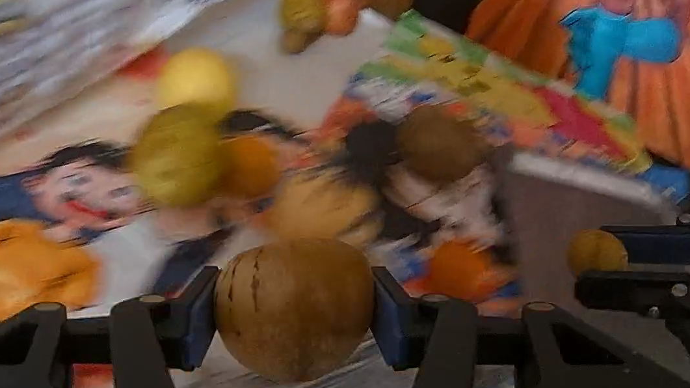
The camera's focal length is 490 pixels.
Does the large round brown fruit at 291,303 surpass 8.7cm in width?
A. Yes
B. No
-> B
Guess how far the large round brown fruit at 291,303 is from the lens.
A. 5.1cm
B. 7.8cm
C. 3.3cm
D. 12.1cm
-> D
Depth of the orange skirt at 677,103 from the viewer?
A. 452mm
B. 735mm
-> B
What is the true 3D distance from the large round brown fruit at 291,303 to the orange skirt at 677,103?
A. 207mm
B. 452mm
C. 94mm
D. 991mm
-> D
